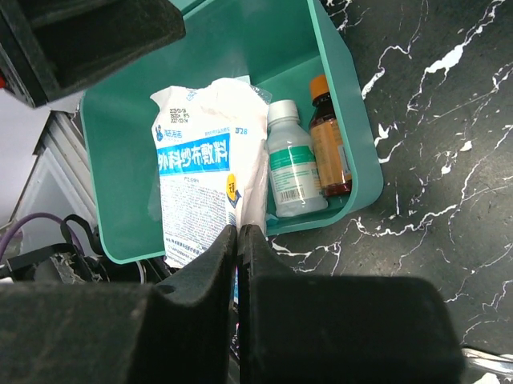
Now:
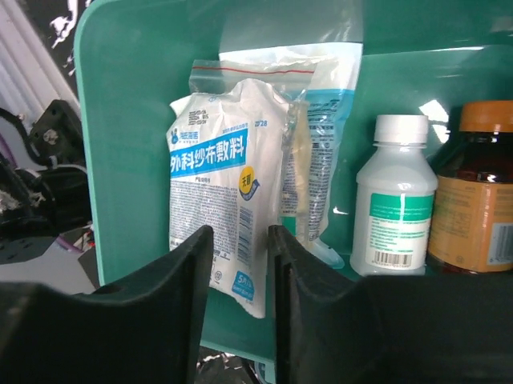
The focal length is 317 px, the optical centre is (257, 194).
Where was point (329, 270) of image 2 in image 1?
on the gripper
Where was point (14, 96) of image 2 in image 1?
[82, 210]
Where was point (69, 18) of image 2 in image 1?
hidden
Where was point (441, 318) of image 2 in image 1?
on the gripper
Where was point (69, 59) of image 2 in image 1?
hidden
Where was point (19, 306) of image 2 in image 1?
on the gripper
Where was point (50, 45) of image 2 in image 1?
hidden
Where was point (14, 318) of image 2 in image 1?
on the gripper
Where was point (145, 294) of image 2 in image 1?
on the gripper
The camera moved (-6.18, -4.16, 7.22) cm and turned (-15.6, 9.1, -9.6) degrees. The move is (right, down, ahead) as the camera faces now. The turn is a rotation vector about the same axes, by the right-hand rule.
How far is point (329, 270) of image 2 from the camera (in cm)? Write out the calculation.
Same point in image 1: it moves with the camera, so can't triangulate
Estimated depth ≈ 8.9 cm
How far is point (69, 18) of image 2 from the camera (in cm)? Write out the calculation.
Same point in image 1: hidden, so can't triangulate
Estimated depth ≈ 30.0 cm
